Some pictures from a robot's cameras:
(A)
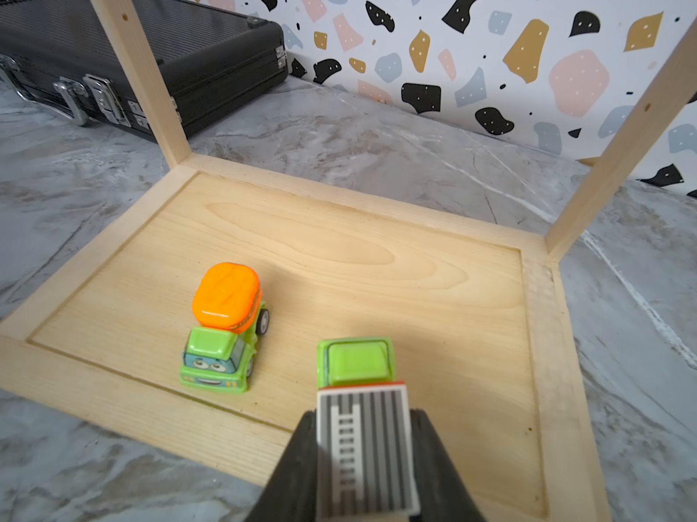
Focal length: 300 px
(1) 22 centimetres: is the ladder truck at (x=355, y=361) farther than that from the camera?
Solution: no
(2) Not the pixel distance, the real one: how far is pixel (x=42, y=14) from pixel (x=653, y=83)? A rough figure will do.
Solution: 56 centimetres
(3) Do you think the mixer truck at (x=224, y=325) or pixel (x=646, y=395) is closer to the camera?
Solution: the mixer truck at (x=224, y=325)
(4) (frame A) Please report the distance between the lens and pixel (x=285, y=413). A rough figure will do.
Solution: 14 centimetres
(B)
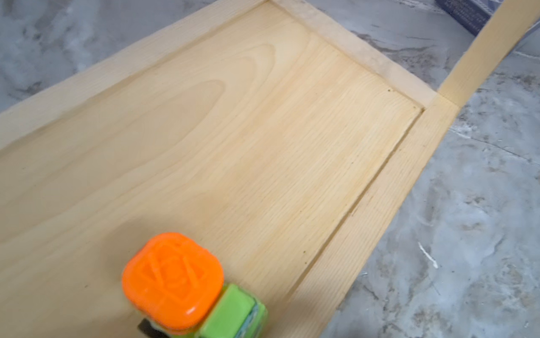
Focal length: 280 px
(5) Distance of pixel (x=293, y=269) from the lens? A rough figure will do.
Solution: 13 centimetres
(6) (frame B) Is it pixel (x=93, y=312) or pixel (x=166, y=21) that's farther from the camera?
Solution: pixel (x=166, y=21)
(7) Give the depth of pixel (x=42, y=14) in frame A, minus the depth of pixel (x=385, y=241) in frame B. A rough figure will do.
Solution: 18 centimetres
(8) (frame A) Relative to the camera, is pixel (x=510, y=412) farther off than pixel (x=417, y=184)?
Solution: no
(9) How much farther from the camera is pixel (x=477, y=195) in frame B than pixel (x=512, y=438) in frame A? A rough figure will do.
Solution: 5 centimetres
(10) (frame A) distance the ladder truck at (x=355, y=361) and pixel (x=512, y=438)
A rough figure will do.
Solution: 9 centimetres
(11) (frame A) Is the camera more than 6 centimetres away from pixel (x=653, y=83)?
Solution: yes
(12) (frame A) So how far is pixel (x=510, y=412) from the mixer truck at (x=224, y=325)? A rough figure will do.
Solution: 14 centimetres
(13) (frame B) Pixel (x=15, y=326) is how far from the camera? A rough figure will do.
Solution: 13 centimetres
